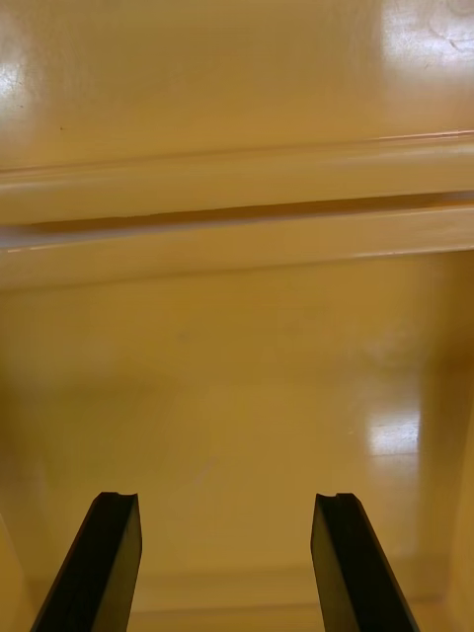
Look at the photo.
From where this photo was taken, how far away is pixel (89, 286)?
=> 0.200 metres.
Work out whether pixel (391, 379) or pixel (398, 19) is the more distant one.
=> Pixel (391, 379).
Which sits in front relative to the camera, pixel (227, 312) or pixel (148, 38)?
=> Pixel (148, 38).
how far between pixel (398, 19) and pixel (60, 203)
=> 0.157 metres.
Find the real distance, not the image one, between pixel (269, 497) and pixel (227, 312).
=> 0.130 metres.
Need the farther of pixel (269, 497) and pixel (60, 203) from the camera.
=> Pixel (269, 497).
